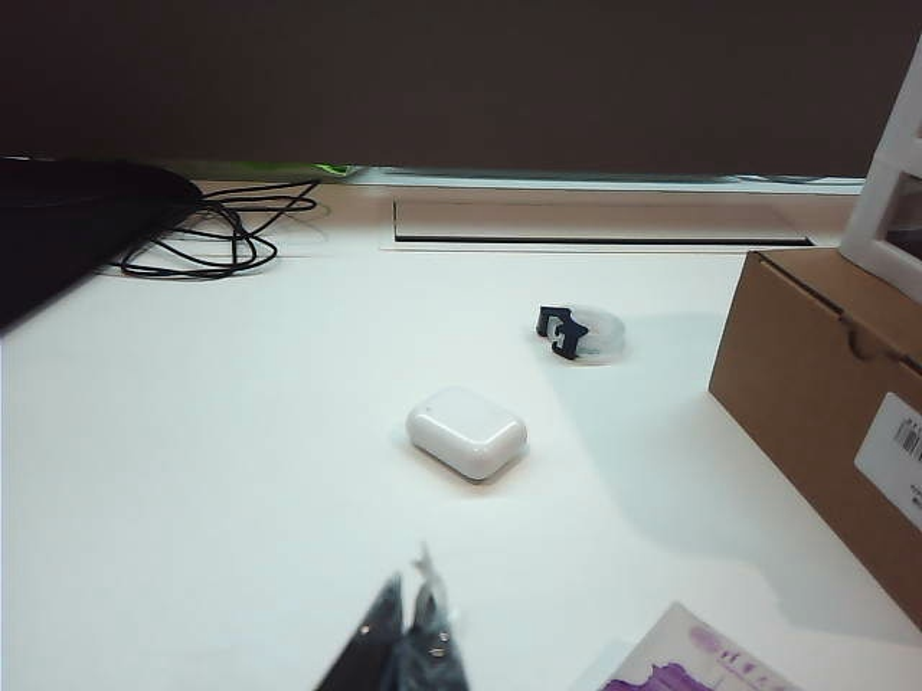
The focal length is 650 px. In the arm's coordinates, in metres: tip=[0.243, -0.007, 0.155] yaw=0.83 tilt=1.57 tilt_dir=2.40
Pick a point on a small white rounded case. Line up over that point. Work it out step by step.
Small white rounded case: pixel (468, 434)
Going straight down, the gripper lands: below the picture
Gap right in the picture ≈ 0.011 m
Gap up in the picture ≈ 0.185 m
Picture right, in the arm's axes = (cos(yaw), sin(yaw)) = (cos(0.83), sin(0.83)) = (0.675, 0.738)
Picture up, in the arm's axes = (-sin(yaw), cos(yaw)) = (-0.738, 0.675)
Move = gap right × picture right + gap up × picture up = 0.011 × (0.675, 0.738) + 0.185 × (-0.738, 0.675) = (-0.129, 0.133) m
Target = tip + move = (0.243, -0.007) + (-0.129, 0.133) = (0.114, 0.126) m
Distance to move = √((-0.129)² + 0.133²) = 0.185 m
Lined up to begin with (within 0.02 m)? 0.185 ≥ 0.02, so no
